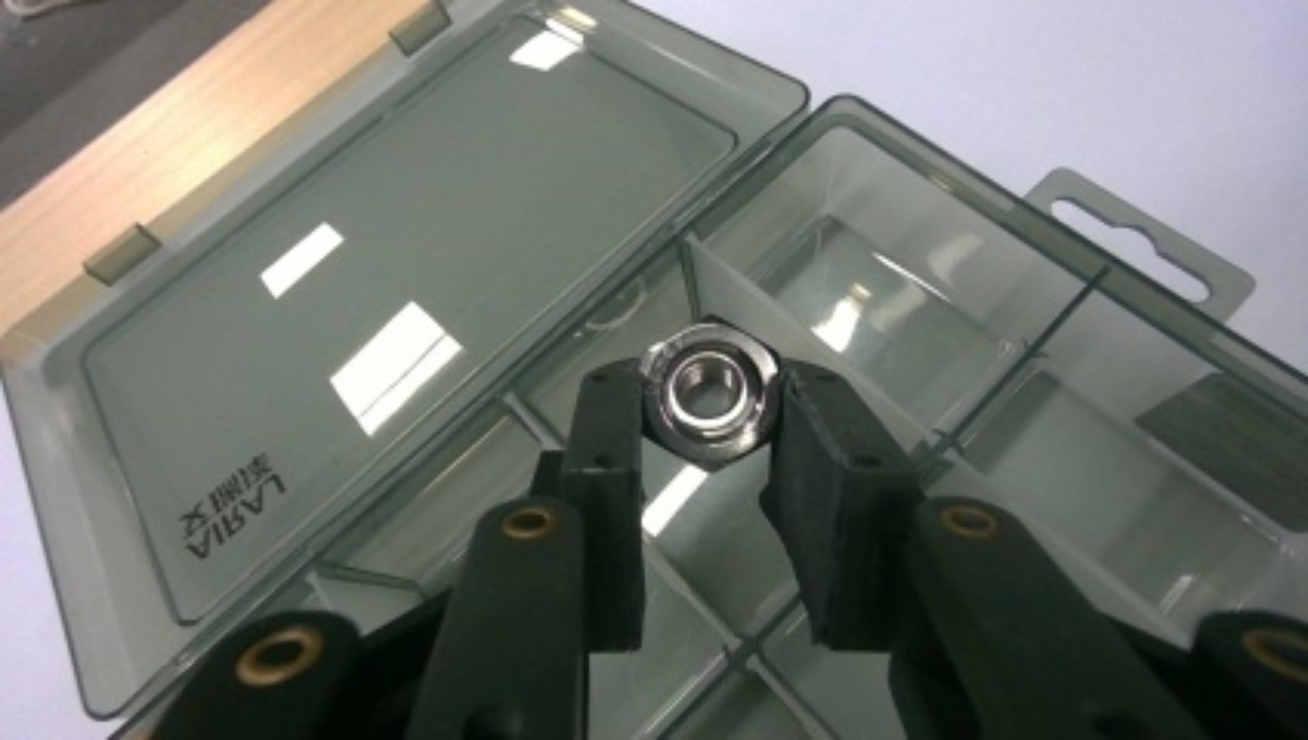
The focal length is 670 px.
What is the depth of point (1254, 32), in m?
0.184
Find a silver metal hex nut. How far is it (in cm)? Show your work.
Position in the image: (711, 365)
Edges: (646, 396), (775, 396)
Apparent size = 775 − 646 = 129 px
Real size ≈ 1.7 cm
Depth = focal length × real size ÷ apparent size = 670 × 1.7 ÷ 129 = 8.8 cm
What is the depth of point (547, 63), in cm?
21.4
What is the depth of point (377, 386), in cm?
17.6
